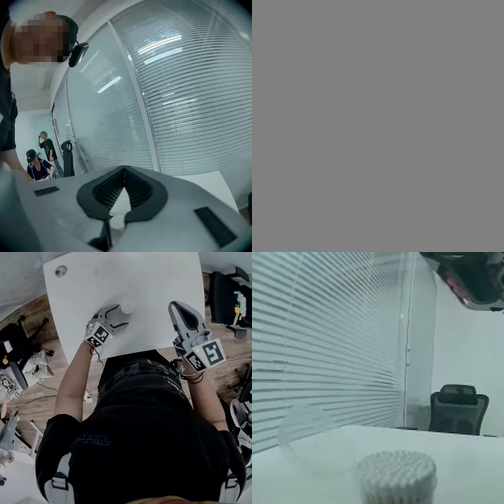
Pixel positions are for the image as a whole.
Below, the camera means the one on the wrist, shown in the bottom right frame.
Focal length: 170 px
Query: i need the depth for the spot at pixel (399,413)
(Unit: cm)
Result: About 118.4 centimeters from the camera.
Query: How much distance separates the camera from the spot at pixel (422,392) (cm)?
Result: Its depth is about 173.4 centimeters.
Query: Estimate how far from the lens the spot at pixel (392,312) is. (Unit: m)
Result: 1.042 meters.
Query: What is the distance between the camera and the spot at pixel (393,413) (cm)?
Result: It's 109.8 centimeters away.
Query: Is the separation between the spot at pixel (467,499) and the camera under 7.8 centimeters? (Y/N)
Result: N
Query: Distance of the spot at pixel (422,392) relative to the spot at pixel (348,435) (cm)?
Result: About 133.0 centimeters, straight-line.
